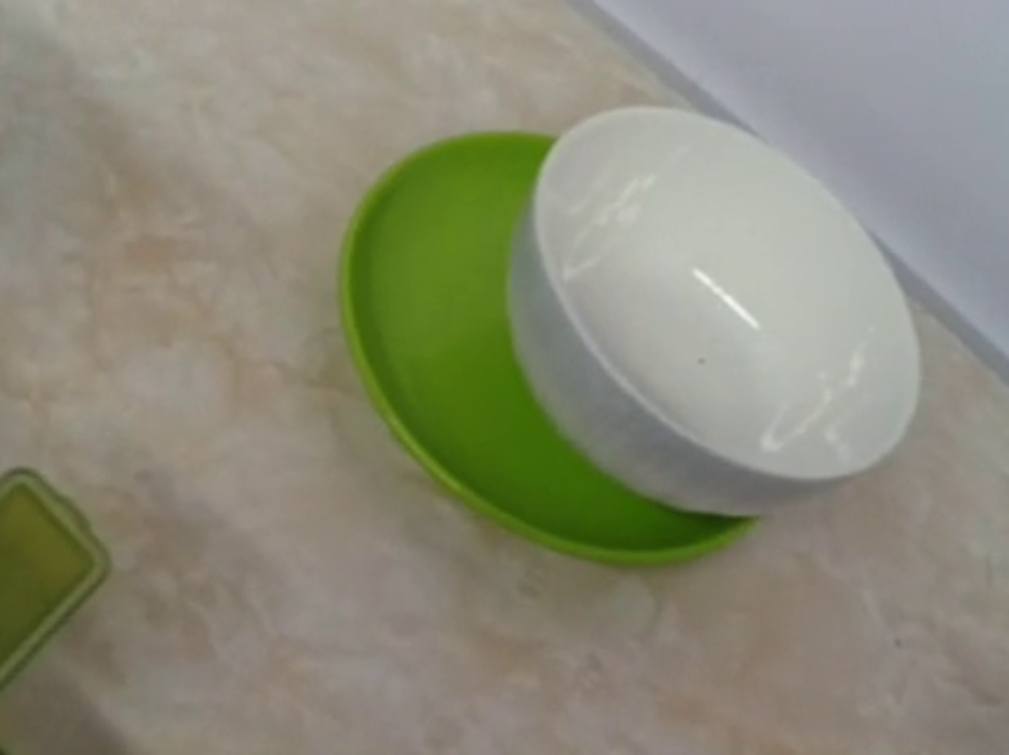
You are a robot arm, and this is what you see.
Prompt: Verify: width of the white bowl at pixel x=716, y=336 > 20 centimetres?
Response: Nope.

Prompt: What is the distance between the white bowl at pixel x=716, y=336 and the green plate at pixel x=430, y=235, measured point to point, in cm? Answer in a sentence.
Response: Between the white bowl at pixel x=716, y=336 and the green plate at pixel x=430, y=235, the distance is 9.1 centimetres.

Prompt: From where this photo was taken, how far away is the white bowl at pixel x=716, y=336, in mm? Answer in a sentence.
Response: The camera sees the white bowl at pixel x=716, y=336 at a depth of 354 millimetres.

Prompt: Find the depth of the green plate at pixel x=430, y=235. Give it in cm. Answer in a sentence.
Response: The z-distance from the camera to the green plate at pixel x=430, y=235 is 35.4 centimetres.

